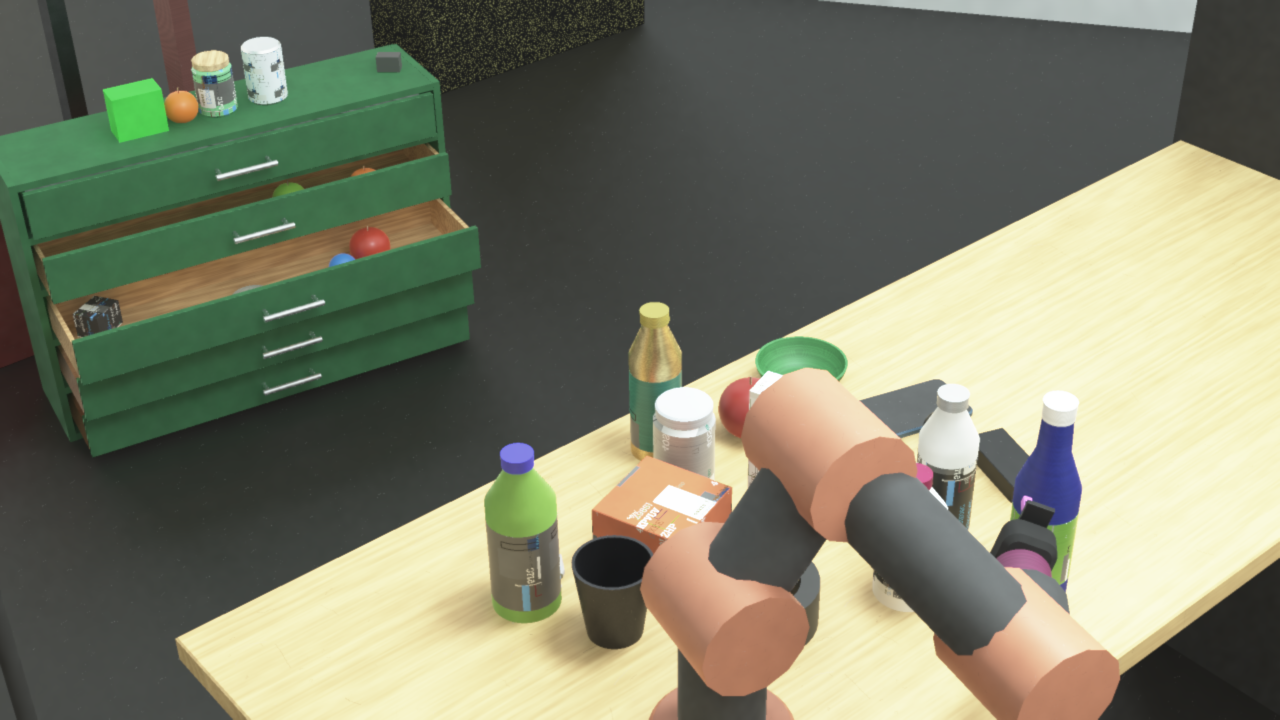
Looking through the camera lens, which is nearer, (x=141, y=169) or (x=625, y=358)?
(x=141, y=169)

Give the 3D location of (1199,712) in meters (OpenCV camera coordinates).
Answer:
(0.869, 0.548, 2.716)

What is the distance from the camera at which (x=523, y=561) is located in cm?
160.3

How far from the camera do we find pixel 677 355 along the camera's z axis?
70.51 inches

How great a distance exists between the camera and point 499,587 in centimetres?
163.2

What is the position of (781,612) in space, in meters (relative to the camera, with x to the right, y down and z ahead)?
(0.110, 0.197, 1.362)

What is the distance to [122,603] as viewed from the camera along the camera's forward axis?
2.966 metres

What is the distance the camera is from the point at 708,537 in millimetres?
1408

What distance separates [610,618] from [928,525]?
0.372 m

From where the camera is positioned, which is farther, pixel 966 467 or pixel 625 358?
pixel 625 358

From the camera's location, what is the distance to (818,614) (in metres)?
1.628

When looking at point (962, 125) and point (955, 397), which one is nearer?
point (955, 397)

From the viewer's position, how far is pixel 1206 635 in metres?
2.766

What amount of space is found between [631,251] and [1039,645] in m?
2.689

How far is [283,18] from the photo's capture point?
506.2 centimetres

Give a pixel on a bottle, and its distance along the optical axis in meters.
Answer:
(951, 450), 1.656 meters

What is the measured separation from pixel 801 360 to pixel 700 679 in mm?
648

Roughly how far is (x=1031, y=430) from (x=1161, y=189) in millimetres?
604
